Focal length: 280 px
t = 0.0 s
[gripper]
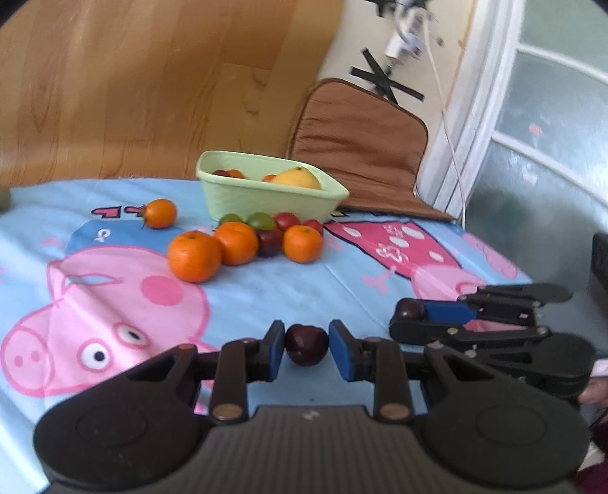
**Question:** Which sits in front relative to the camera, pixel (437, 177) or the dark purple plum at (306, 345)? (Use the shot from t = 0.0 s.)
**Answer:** It's the dark purple plum at (306, 345).

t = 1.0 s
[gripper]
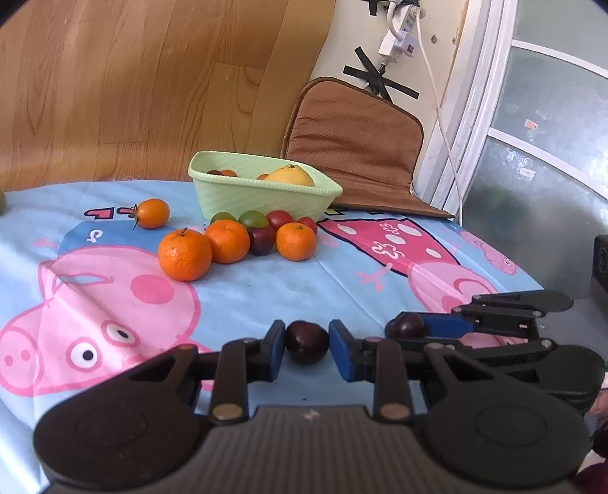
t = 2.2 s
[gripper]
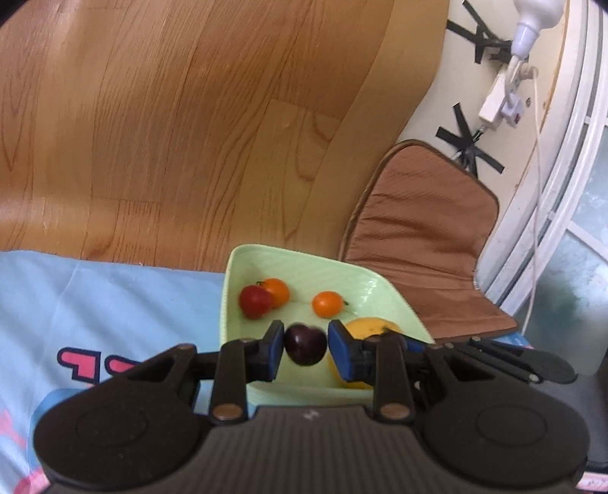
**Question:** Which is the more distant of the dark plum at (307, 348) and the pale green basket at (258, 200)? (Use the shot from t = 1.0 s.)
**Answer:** I think the pale green basket.

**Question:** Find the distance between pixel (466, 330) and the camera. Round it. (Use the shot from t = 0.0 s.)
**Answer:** Somewhere near 16 centimetres.

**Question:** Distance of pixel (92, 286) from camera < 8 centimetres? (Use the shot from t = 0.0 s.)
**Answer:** Nope

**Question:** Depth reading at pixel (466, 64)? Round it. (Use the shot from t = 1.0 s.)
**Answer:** Maybe 55 centimetres.

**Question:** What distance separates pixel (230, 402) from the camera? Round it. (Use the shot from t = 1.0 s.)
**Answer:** About 6 centimetres.

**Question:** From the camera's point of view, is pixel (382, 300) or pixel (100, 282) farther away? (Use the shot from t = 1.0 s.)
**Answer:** I think pixel (382, 300).

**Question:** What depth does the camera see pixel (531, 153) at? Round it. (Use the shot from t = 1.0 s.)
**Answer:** 48 centimetres.

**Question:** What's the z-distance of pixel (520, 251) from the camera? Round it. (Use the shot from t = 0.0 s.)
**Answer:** Depth: 55 centimetres.

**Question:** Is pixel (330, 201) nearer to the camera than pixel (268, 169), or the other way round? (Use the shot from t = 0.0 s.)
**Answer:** Pixel (330, 201) is the nearer one.

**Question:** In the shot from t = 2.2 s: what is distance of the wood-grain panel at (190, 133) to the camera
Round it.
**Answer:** I'd say 26 centimetres.

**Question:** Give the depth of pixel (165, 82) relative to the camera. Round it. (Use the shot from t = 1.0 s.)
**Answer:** Maybe 34 centimetres.

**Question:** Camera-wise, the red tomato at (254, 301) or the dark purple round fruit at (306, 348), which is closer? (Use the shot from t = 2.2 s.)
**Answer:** The dark purple round fruit.

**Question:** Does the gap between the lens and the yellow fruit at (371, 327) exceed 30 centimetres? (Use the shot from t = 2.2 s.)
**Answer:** Nope

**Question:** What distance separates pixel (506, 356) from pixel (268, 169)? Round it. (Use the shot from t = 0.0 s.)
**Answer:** Best guess: 40 centimetres.

